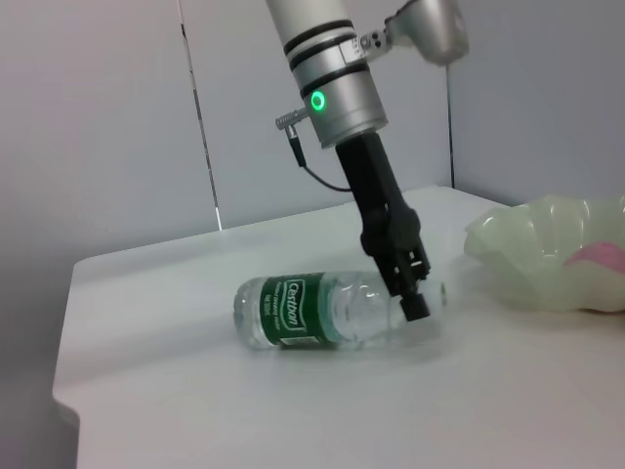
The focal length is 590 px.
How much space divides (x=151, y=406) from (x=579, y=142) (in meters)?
0.558

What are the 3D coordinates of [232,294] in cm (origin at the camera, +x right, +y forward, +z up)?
(-9.6, 65.5, -6.5)

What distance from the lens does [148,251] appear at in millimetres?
852

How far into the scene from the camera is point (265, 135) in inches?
36.03

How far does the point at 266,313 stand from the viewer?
50.0 cm

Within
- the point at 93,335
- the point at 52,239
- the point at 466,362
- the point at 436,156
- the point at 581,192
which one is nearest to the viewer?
the point at 466,362

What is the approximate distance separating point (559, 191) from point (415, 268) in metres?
0.402

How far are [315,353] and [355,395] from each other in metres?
0.076

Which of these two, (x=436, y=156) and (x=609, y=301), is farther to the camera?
(x=436, y=156)

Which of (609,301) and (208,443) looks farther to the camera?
(609,301)

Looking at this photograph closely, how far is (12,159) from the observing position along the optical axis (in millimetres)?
821

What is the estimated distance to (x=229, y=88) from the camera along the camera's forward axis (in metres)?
0.882

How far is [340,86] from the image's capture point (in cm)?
41.8

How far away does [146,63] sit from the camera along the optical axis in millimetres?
840

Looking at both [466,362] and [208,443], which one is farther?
[466,362]

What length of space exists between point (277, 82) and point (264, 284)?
0.470 meters

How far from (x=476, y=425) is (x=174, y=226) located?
2.068ft

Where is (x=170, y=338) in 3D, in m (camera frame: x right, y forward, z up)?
(-0.142, 0.566, -0.098)

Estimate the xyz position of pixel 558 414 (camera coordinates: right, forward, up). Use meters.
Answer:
(0.155, 0.387, -0.116)

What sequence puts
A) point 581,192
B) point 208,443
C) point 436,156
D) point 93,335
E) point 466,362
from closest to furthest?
point 208,443 → point 466,362 → point 93,335 → point 581,192 → point 436,156

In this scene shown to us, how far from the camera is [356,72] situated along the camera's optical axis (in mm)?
421

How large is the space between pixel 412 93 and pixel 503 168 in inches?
7.90

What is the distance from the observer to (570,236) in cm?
62.8
